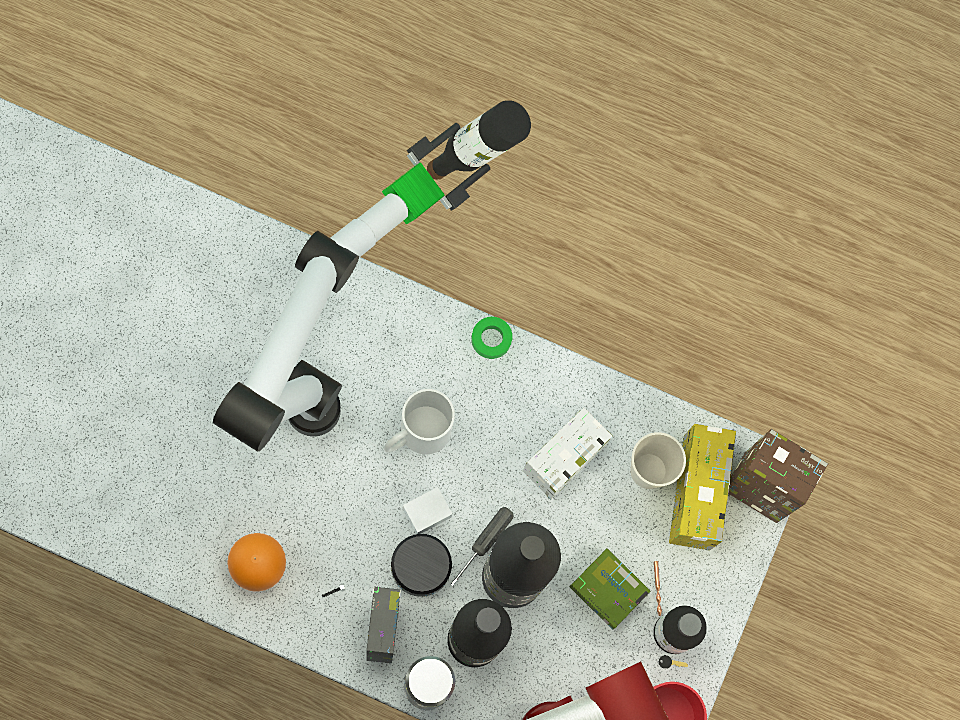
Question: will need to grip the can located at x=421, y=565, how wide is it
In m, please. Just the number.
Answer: 0.08

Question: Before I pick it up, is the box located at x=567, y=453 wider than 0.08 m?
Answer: No

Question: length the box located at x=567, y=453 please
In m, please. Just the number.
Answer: 0.12

